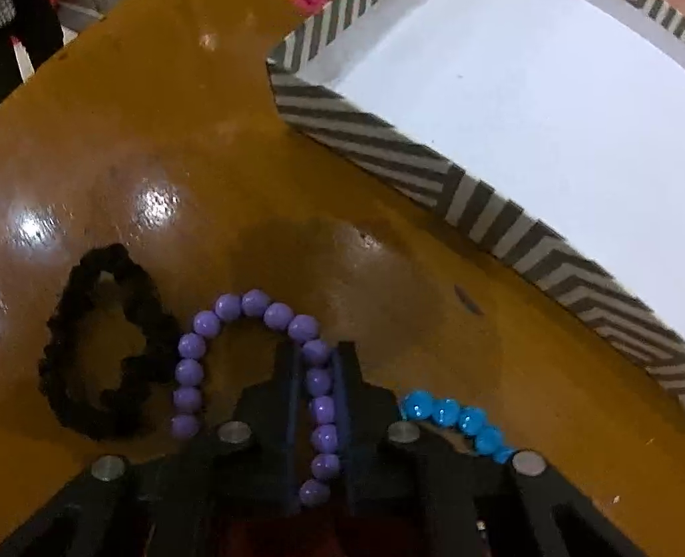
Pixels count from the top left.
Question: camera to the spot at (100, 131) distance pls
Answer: roughly 17.1 cm

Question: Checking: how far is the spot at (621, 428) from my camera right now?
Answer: roughly 12.2 cm

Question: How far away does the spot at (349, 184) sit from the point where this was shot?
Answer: roughly 15.7 cm

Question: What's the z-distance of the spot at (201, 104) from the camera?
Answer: roughly 17.4 cm

